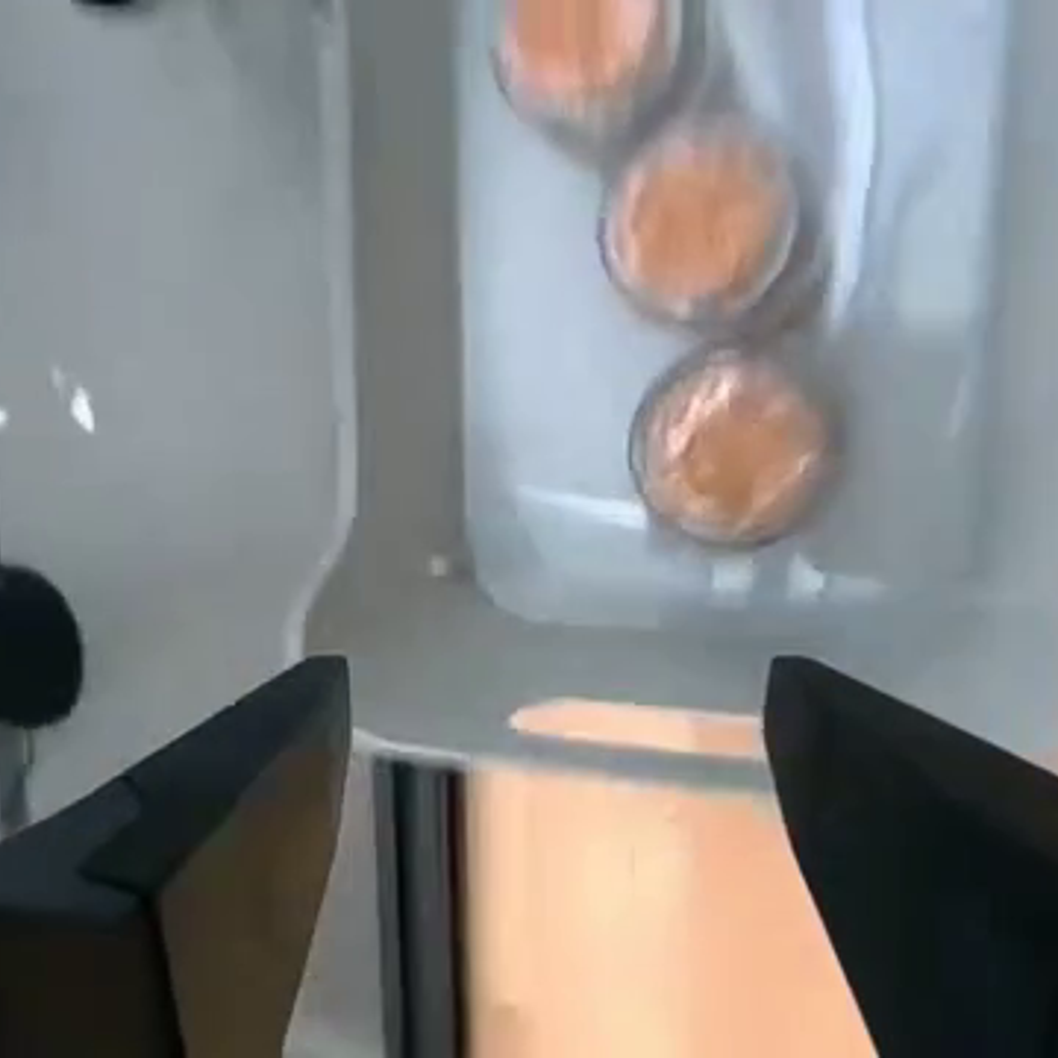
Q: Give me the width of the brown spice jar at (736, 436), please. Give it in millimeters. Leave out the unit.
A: 34
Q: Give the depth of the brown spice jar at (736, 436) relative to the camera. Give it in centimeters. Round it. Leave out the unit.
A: 17
